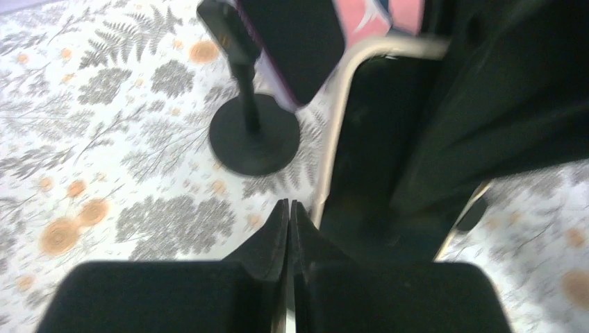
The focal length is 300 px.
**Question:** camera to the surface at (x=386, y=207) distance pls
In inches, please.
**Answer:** 5.8 in.

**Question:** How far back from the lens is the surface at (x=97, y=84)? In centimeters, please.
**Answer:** 39.6 cm.

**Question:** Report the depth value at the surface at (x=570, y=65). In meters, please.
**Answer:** 0.081 m.

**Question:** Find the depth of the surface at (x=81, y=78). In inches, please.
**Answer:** 15.7 in.

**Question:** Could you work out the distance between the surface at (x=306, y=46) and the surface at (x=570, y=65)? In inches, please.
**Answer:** 5.7 in.

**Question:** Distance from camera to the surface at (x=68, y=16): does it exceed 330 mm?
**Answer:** Yes.

